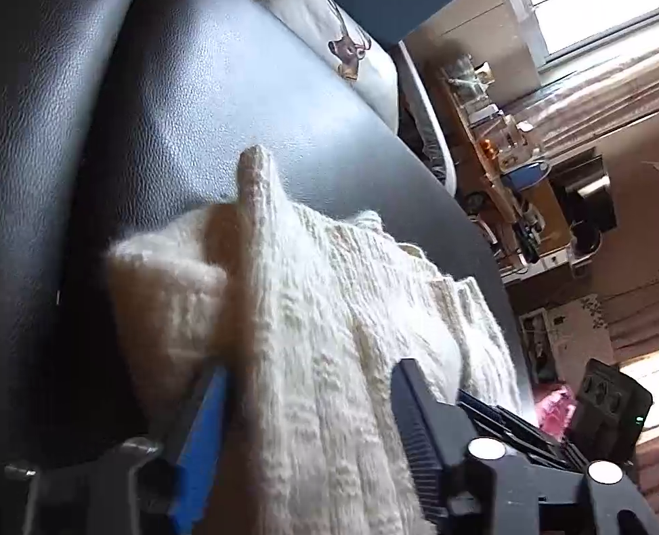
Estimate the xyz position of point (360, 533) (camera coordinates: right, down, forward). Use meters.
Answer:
(0.011, 0.085, 0.114)

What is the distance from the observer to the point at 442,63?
4.572 feet

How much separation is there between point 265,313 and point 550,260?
2.498 meters

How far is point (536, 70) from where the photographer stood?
5.053 feet

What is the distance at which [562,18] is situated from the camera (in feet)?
4.307

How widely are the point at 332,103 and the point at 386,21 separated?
704mm

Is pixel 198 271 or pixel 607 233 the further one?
pixel 607 233

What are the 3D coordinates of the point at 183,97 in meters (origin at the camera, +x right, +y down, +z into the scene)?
(-0.081, -0.095, 0.210)

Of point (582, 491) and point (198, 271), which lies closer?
point (582, 491)

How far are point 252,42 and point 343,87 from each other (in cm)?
16.0

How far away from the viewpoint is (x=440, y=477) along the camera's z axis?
7.6 centimetres

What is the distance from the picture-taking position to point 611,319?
2546 mm

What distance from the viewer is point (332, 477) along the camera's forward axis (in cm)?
11.7

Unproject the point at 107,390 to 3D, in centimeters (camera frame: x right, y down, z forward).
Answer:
(-7.6, 4.3, 12.5)

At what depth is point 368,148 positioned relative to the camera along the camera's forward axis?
430 millimetres

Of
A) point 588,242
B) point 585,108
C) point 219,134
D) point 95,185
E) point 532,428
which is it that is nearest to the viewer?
point 95,185

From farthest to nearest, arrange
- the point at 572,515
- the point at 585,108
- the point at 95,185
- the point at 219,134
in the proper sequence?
the point at 585,108 → the point at 219,134 → the point at 95,185 → the point at 572,515

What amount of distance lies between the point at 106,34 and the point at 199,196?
0.354ft

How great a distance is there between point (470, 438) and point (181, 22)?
28.1cm

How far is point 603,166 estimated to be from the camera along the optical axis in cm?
213.3

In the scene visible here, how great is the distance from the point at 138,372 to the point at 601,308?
10.681 feet

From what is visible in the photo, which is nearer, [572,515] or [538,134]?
[572,515]

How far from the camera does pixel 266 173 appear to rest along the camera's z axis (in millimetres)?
165
